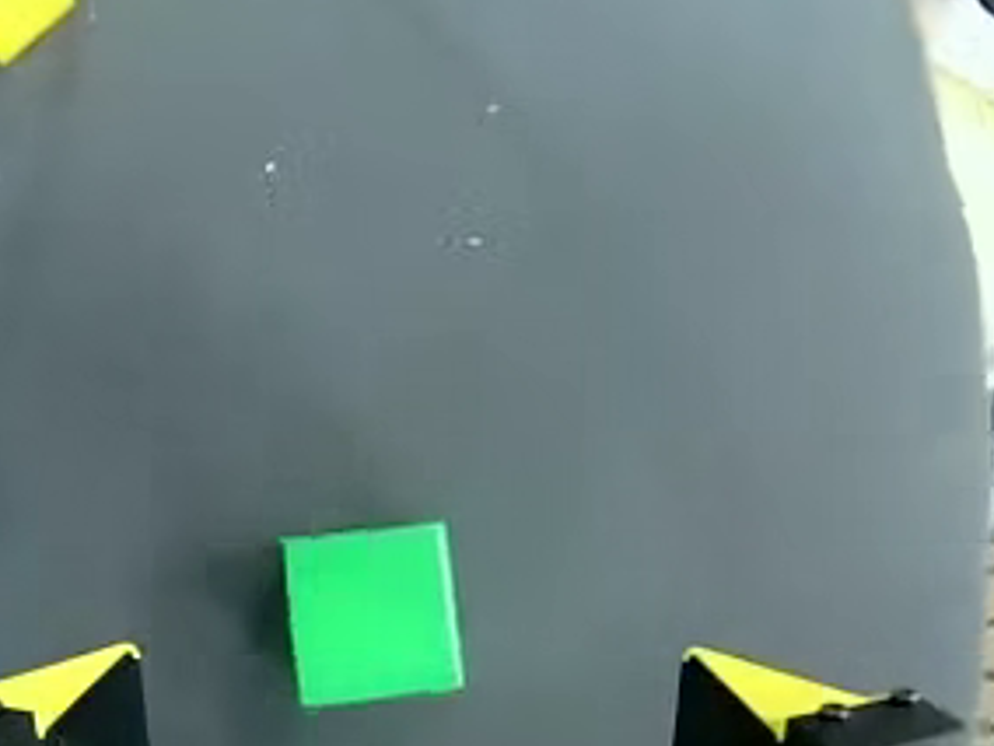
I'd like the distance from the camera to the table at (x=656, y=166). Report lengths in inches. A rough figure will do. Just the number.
7
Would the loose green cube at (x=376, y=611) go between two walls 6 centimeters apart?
Yes.
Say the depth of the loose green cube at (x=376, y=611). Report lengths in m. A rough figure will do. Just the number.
0.13
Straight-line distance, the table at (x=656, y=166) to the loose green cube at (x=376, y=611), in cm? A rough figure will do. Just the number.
14
